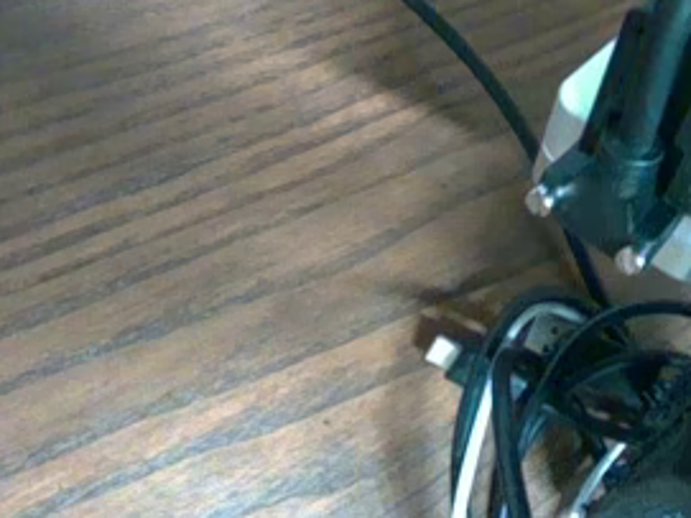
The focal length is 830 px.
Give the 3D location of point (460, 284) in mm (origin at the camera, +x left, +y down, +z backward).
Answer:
(-32, 7, -231)

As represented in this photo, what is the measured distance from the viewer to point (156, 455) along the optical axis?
203 millimetres

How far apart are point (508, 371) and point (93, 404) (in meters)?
0.10

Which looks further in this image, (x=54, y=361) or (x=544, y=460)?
(x=544, y=460)

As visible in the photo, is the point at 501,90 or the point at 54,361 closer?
the point at 54,361

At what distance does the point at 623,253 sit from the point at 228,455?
0.11 meters

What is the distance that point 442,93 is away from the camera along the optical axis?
0.24 meters

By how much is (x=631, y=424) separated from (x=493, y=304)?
0.05 m

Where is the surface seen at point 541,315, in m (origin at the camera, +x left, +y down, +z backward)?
(-0.054, 0.015, -0.222)

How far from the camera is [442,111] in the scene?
241mm

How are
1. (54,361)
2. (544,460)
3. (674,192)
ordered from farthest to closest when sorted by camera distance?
(544,460), (54,361), (674,192)

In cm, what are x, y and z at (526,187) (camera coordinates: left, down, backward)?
(-5.4, -2.1, -24.2)

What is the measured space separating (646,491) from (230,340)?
106 mm

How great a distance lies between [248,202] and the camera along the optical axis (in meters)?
0.22

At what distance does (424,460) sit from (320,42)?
116 millimetres

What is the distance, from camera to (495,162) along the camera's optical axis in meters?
0.24

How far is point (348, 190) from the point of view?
0.749 feet

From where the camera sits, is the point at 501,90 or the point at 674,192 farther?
the point at 501,90

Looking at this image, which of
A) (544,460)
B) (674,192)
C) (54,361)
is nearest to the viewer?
(674,192)

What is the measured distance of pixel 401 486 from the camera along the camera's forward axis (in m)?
0.21

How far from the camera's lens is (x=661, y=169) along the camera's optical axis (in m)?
0.13

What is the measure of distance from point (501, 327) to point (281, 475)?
67mm

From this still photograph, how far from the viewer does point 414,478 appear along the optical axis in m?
0.22
